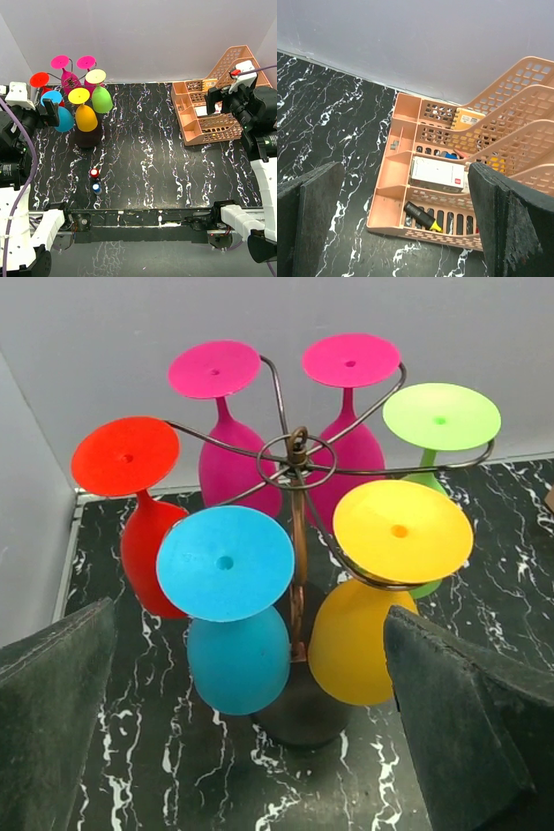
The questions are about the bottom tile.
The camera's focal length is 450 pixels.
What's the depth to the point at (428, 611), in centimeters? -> 61 centimeters
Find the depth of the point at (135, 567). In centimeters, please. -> 37 centimeters
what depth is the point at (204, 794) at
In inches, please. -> 19 inches
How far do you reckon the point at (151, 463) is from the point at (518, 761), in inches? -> 11 inches
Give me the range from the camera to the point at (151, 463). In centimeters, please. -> 30 centimeters
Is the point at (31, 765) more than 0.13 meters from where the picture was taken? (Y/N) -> N
